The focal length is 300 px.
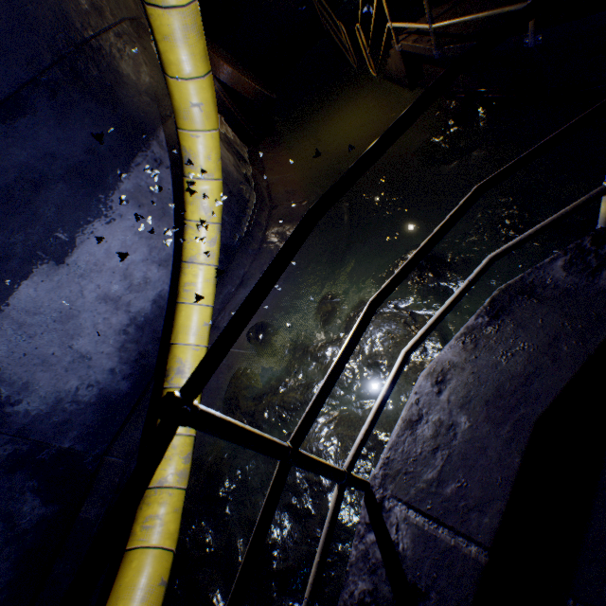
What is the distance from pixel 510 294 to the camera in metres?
1.71

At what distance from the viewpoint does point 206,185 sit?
3.22 meters

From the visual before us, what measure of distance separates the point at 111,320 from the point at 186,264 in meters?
1.01

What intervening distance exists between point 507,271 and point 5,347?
454cm

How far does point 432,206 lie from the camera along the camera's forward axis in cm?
383

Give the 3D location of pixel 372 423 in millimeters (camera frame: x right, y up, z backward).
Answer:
(330, -572, -1436)

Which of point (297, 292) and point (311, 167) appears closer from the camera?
point (297, 292)

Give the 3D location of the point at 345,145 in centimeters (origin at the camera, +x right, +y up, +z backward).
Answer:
(84, 316, -607)

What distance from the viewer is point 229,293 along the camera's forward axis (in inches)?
167

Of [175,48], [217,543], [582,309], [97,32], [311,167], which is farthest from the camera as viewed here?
[311,167]

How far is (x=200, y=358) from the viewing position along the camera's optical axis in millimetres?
3414

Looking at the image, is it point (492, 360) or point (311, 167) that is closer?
point (492, 360)

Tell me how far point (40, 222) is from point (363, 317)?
3.18 metres

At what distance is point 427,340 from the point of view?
8.58 ft

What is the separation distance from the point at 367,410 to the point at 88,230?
126 inches

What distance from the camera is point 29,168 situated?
8.71 feet

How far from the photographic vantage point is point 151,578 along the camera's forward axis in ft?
7.70

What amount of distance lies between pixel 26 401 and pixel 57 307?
908 millimetres

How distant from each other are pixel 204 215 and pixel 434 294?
252 centimetres

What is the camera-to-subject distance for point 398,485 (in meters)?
1.48

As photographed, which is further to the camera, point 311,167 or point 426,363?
point 311,167

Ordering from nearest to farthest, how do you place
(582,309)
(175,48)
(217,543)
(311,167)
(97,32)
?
(582,309), (175,48), (217,543), (97,32), (311,167)

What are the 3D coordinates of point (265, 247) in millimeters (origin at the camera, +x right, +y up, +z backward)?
(-560, 829, -4535)
